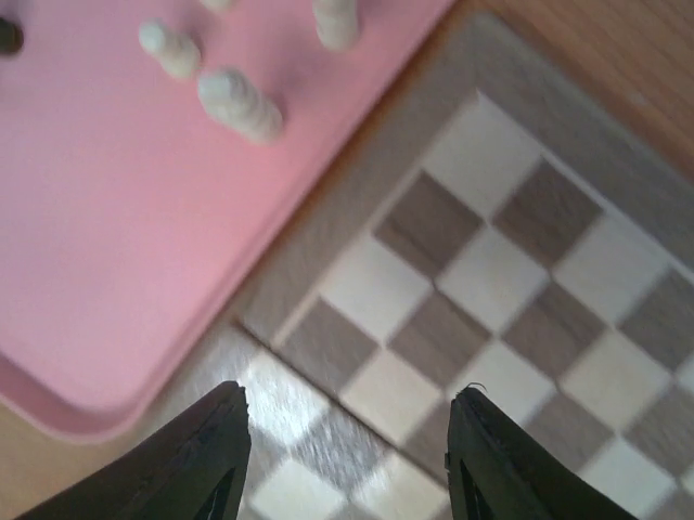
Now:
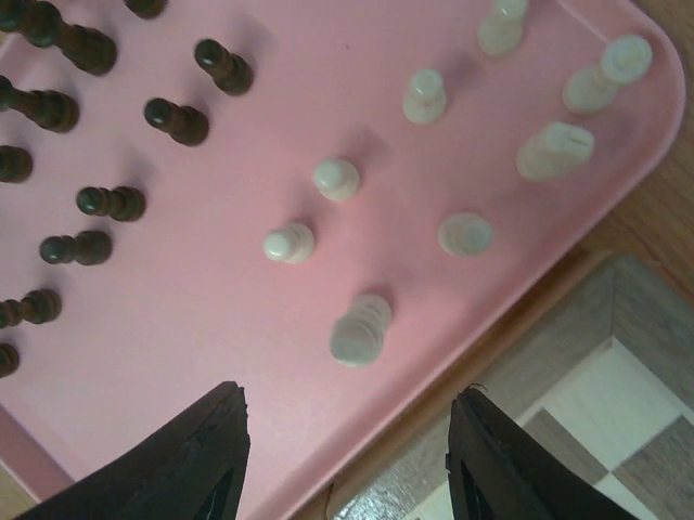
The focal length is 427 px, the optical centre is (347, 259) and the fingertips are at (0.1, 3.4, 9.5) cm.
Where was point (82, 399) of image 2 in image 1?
out of view
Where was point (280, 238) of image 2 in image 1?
[153, 25]
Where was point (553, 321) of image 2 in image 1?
[422, 80]
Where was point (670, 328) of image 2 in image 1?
[525, 74]
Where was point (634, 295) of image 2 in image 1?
[492, 46]
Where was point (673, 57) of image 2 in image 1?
out of view
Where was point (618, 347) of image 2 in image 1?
[483, 98]
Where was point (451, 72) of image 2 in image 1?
out of view
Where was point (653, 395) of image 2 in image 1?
[517, 143]
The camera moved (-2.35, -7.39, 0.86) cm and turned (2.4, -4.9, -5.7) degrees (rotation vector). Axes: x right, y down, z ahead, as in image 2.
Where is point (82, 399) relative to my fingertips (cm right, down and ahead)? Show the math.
In image 1: out of view, so can't triangulate
Depth by eye ≈ 19.6 cm
Right of the camera ≈ -12.3 cm
Down from the camera ≈ 6.5 cm
From the fingertips = (right, down, depth) - fingertips = (-12.3, 6.5, 19.6) - (0.1, 3.4, 9.5) = (-12.4, 3.1, 10.1) cm
If I closed now, would that point be between the fingertips? no
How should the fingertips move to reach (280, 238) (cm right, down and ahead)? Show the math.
In image 1: (153, 25)
Lens distortion: small
With the camera's turn undone = (153, 25) rotated by (-2.4, 4.9, 5.7) degrees = (221, 39)
Shift in y = 39 - 238 = -199 px
Pixels from centre = 39 - 259 = -220 px
Depth = (focal length × move down - pixels from centre × move ahead) / shift = (427 × (-7.39) - (-220) × 0.86) / (-199) = (-3155.53 - (-189.2)) / (-199) = -2966.33 / (-199) = 14.9 cm
Right of the camera = (x - centre x) × depth / focal length = (280 - 347) × 14.9 / 427 = -2.3 cm
Down from the camera = (y - centre y) × depth / focal length = (238 - 259) × 14.9 / 427 = -0.7 cm
From the fingertips = (right, down, depth) - fingertips = (-2.3, -0.7, 14.9) - (0.1, 3.4, 9.5) = (-2.4, -4.1, 5.4) cm
If I closed now, would that point be between the fingertips? no
